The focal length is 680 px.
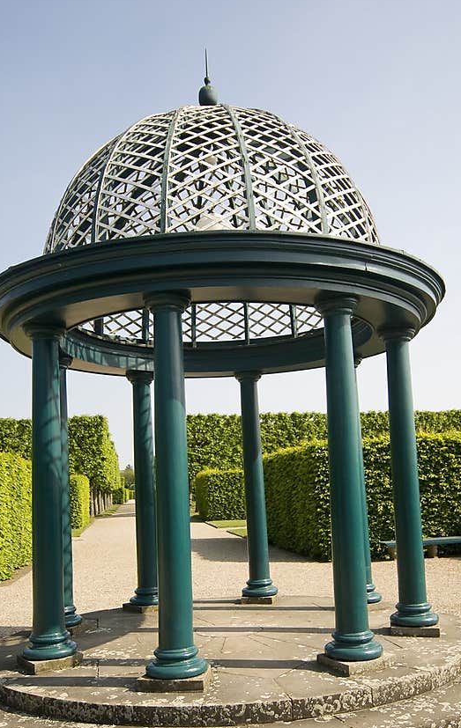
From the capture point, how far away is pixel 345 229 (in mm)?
6579

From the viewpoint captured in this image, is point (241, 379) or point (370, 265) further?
point (241, 379)

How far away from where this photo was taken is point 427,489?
638 inches

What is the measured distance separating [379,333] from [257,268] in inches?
85.7

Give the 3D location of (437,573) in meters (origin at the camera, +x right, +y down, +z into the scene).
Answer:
(4.15, 4.19, 13.14)

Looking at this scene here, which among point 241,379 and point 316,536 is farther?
point 316,536

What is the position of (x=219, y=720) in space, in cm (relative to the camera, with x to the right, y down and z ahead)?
(-7, 248, 444)

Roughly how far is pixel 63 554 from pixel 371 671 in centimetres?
317

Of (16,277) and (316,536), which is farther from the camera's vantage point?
(316,536)

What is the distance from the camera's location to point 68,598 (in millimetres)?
7225

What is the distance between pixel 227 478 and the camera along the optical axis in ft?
93.9

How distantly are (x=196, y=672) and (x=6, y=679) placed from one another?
5.62 feet

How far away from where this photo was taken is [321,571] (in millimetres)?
14416

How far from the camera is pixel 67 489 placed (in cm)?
657

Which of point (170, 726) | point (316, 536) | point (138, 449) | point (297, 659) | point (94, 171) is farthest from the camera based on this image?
point (316, 536)

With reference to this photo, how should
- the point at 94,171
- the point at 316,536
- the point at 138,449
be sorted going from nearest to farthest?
the point at 94,171, the point at 138,449, the point at 316,536

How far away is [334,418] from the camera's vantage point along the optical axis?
5677 millimetres

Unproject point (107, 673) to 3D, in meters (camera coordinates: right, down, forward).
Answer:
(-1.02, 2.58, 5.36)

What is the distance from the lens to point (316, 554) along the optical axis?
643 inches

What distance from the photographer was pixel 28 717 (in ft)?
15.8

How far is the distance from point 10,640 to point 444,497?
39.2 feet

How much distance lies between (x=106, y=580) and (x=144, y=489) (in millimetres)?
6722

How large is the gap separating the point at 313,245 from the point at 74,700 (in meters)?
3.92
